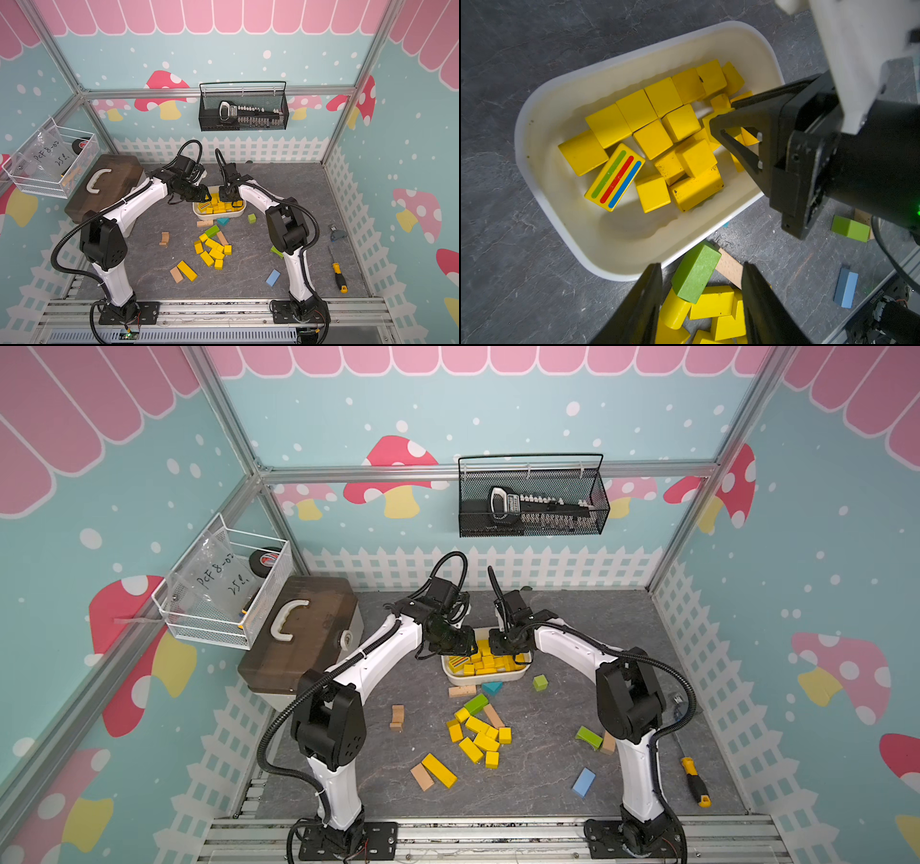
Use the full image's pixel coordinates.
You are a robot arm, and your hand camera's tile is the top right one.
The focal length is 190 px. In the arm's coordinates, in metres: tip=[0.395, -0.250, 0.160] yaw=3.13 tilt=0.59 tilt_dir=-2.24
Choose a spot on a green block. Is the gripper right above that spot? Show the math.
Green block: at (694, 271)
Spot straight below the gripper: (654, 212)
Offset right in the image ≈ 0.041 m
Offset up in the image ≈ -0.063 m
Image right, in the arm's axes = (cos(yaw), sin(yaw)) = (cos(3.13), sin(3.13)) = (-1.000, 0.012)
Image up, in the arm's axes = (-sin(yaw), cos(yaw)) = (-0.012, -1.000)
Move = offset right · image right + offset up · image up = 0.041 · (-1.000, 0.012) + (-0.063) · (-0.012, -1.000) = (-0.040, 0.063) m
New position = tip + move = (0.395, -0.250) + (-0.040, 0.063) = (0.355, -0.187) m
Length of the move = √((-0.040)² + 0.063²) = 0.075 m
Lined up (within 0.02 m)? 0.075 ≥ 0.02, so no
